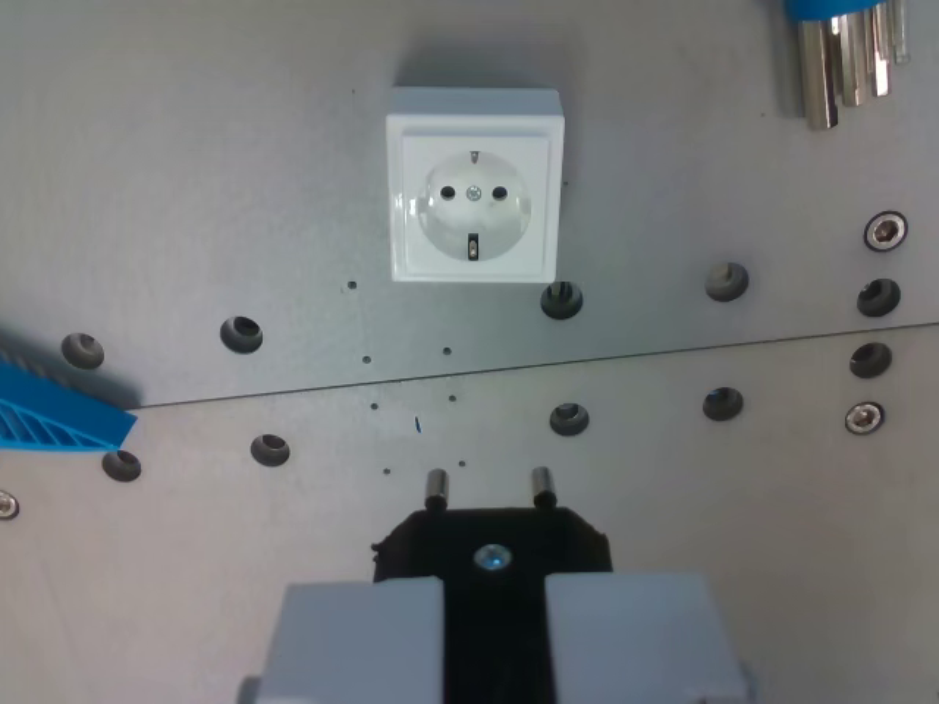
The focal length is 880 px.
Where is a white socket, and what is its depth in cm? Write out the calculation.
Location: (474, 154)
Opposite edges: (473, 280), (475, 89)
Size in the image = sqrt((475 - 473)^2 + (280 - 89)^2) = 191 px
Real size ≈ 6.9 cm
Depth = focal length * real size / size in the image = 880 * 6.9 / 191 = 31.8 cm
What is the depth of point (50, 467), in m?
0.423
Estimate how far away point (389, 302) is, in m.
0.381
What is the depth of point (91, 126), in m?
0.347
